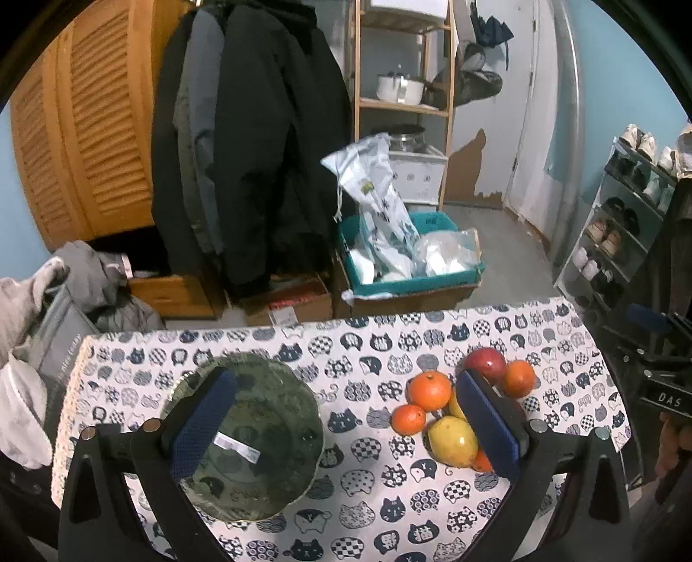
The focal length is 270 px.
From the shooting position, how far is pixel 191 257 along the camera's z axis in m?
0.595

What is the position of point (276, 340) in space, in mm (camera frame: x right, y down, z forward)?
(-113, 82, 430)

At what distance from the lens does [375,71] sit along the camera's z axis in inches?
29.10

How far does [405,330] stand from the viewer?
0.451m

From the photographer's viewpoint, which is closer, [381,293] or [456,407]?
[456,407]

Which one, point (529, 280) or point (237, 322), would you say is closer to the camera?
point (237, 322)

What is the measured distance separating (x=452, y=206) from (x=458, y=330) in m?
1.502

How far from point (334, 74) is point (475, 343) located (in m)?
0.821

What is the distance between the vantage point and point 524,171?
143.2 centimetres

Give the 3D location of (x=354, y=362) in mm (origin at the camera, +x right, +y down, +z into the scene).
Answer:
(15, 108, 395)

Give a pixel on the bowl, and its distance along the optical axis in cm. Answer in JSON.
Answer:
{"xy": [259, 436], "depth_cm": 32.8}

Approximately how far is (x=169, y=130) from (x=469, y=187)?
179.4 centimetres

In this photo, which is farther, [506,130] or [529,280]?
[506,130]

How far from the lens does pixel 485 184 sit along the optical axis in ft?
5.260

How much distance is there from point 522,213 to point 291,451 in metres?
2.036

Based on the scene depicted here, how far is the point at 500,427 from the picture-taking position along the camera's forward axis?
2.67 inches

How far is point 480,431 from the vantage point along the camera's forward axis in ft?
0.263

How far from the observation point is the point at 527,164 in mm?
1381
